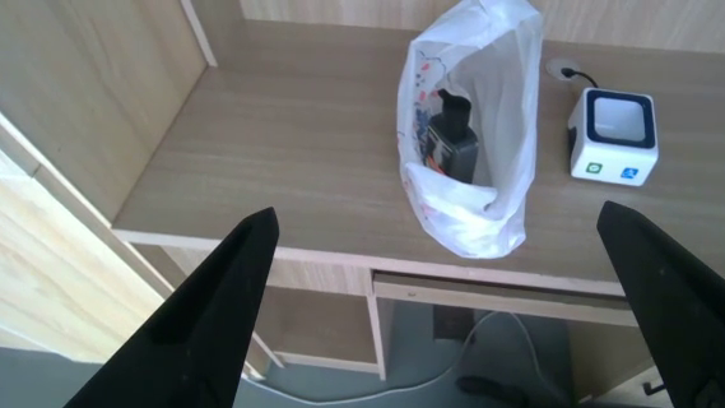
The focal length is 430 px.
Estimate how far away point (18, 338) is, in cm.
100.5
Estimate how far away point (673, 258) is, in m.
0.100
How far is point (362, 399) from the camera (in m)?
1.095
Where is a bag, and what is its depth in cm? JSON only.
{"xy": [472, 58], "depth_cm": 62.9}
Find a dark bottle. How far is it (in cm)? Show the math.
Position in the image: (450, 152)
Edges: (428, 130), (476, 140)
Apparent size = √((476 − 428)² + (140 − 130)²) = 49 px
Physical size ≈ 5.8 cm
Depth = focal length × physical size ÷ apparent size = 430 × 5.8 ÷ 49 = 50.9 cm
